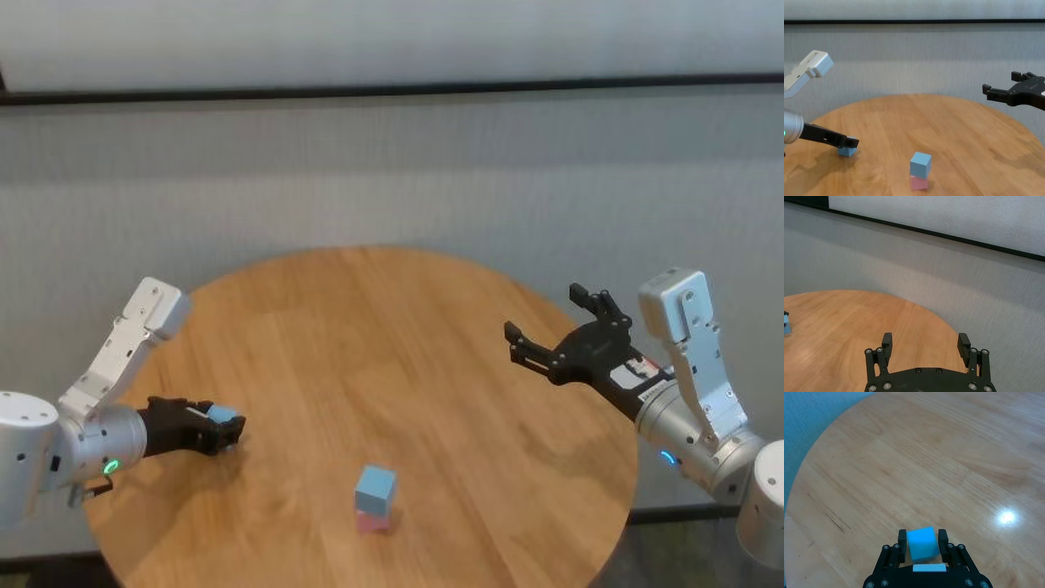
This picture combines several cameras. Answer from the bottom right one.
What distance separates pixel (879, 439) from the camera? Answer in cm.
28.9 cm

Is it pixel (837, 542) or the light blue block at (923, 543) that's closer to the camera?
the light blue block at (923, 543)

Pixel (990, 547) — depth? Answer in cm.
19.5 cm

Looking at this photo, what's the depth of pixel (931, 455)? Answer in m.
0.269 m

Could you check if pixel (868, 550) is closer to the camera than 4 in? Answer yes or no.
no

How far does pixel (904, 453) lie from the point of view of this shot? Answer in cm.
27.2 cm

